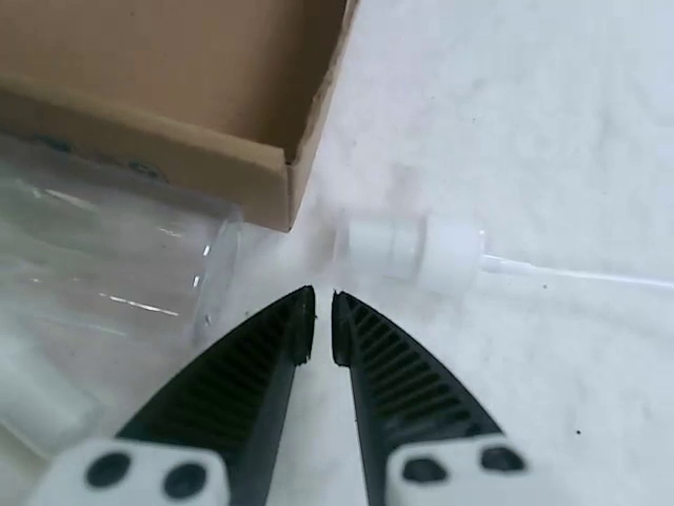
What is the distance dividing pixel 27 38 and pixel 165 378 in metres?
0.128

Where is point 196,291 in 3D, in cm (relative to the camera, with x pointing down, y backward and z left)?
(1.2, -15.0, 4.8)

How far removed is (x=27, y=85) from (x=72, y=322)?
0.072 m

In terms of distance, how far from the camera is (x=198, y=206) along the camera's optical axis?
0.148 meters

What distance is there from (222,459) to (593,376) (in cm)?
12.8

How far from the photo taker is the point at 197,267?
15.1 cm

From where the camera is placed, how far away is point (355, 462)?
0.470 ft

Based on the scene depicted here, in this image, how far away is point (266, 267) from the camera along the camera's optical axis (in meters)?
0.155

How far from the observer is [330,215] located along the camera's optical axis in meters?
0.162

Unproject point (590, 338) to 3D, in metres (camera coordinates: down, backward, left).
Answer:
(0.029, -0.159, -0.081)

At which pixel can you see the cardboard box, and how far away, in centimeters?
(212, 85), 16.6 centimeters

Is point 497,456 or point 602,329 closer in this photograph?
point 497,456

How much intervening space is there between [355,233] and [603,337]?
0.297ft

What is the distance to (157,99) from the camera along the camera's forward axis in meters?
0.163

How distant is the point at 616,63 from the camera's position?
18.8cm

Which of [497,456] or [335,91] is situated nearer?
[497,456]

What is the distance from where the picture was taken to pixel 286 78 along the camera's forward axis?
169 mm
